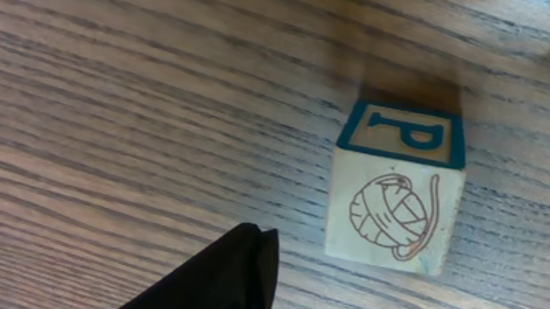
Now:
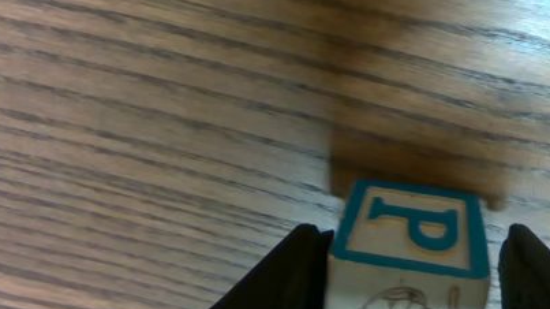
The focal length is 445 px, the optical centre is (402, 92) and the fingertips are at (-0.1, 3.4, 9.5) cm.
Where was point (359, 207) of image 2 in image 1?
[360, 117]
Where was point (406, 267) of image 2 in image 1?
[396, 158]
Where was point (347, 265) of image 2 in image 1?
[348, 155]
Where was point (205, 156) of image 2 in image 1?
[240, 70]
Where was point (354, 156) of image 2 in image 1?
[368, 79]
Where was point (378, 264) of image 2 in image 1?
[374, 154]
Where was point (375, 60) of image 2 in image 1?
out of view
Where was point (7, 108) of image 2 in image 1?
[71, 15]
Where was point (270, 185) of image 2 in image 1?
[295, 100]
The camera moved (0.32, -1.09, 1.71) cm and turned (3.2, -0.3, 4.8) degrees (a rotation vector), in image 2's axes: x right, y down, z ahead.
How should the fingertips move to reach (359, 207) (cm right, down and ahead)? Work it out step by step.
In image 1: (360, 117)
Lens distortion: small
Corrected for the turn = (360, 117) rotated by (-3.2, 0.3, -4.8) degrees = (365, 145)
Disparity in y = 145 - 207 = -62 px
Pixels from centre = 145 - 92 = 53 px
Depth = (focal length × move down - pixels from centre × move ahead) / disparity = (445 × (-1.09) - 53 × 1.71) / (-62) = (-485.05 - 90.63) / (-62) = -575.68 / (-62) = 9.3 cm
Right of the camera = (x - centre x) × depth / focal length = (359 - 402) × 9.3 / 445 = -0.9 cm
Down from the camera = (y - centre y) × depth / focal length = (207 - 92) × 9.3 / 445 = 2.4 cm
Offset = (right, down, depth) - fingertips = (-0.9, 2.4, 9.3) - (-0.1, 3.4, 9.5) = (-0.8, -1.0, -0.2) cm
Between the fingers? yes
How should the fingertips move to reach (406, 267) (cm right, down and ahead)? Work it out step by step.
In image 1: (396, 158)
Lens distortion: small
Corrected for the turn = (396, 158) rotated by (-3.2, 0.3, -4.8) degrees = (405, 184)
Disparity in y = 184 - 267 = -83 px
Pixels from centre = 184 - 92 = 92 px
Depth = (focal length × move down - pixels from centre × move ahead) / disparity = (445 × (-1.09) - 92 × 1.71) / (-83) = (-485.05 - 157.32) / (-83) = -642.37 / (-83) = 7.7 cm
Right of the camera = (x - centre x) × depth / focal length = (406 - 402) × 7.7 / 445 = 0.1 cm
Down from the camera = (y - centre y) × depth / focal length = (267 - 92) × 7.7 / 445 = 3.0 cm
Offset = (right, down, depth) - fingertips = (0.1, 3.0, 7.7) - (-0.1, 3.4, 9.5) = (0.2, -0.4, -1.8) cm
Between the fingers? maybe
